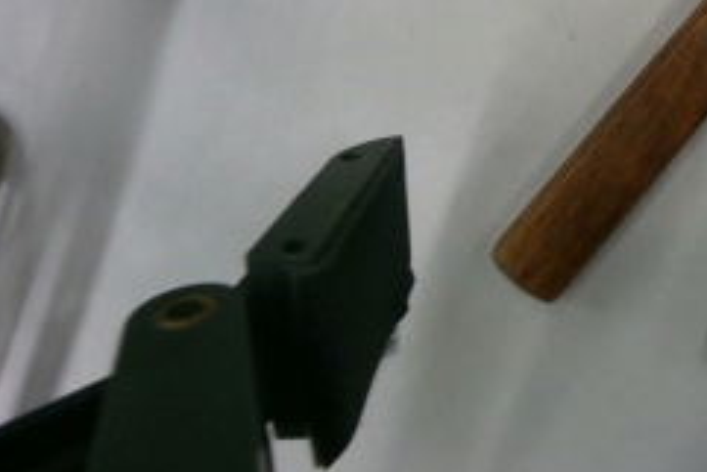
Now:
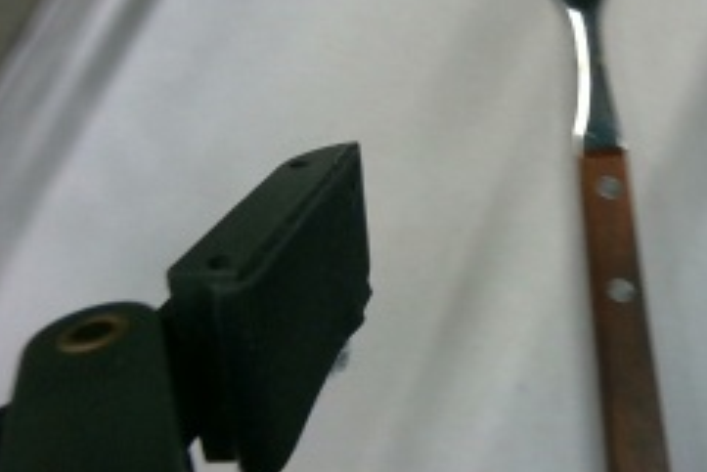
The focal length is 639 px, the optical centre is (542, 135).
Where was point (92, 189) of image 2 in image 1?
out of view
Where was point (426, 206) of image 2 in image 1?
out of view
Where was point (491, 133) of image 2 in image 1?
out of view
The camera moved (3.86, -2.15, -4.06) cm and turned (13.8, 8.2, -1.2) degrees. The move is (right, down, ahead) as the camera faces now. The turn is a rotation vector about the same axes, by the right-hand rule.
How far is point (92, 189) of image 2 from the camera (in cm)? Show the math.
Same point in image 1: out of view, so can't triangulate
Depth by eye ≈ 16.5 cm
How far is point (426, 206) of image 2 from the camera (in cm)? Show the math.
Same point in image 1: out of view, so can't triangulate
Depth by eye ≈ 17.3 cm
